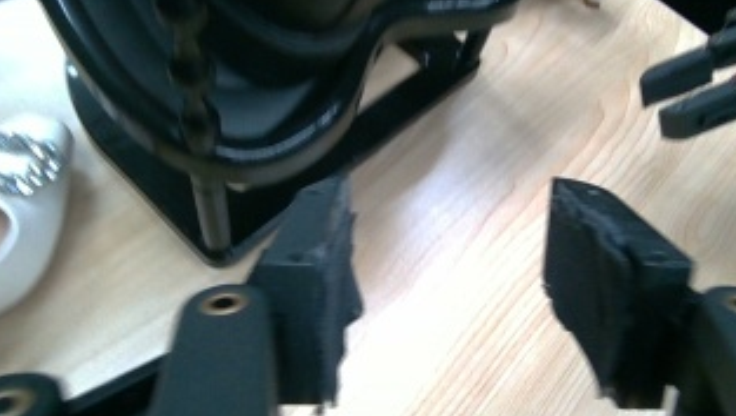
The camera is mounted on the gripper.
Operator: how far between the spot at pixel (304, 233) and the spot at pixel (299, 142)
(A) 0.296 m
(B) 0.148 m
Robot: (B) 0.148 m
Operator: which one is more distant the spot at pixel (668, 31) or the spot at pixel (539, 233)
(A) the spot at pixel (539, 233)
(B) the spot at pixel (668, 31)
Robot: (B) the spot at pixel (668, 31)
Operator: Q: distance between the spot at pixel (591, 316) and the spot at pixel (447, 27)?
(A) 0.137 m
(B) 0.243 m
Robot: (B) 0.243 m
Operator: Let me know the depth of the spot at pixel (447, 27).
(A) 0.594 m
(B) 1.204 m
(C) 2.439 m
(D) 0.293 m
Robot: (D) 0.293 m
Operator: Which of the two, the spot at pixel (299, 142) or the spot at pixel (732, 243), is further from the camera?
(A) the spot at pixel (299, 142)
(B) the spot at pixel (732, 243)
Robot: (B) the spot at pixel (732, 243)
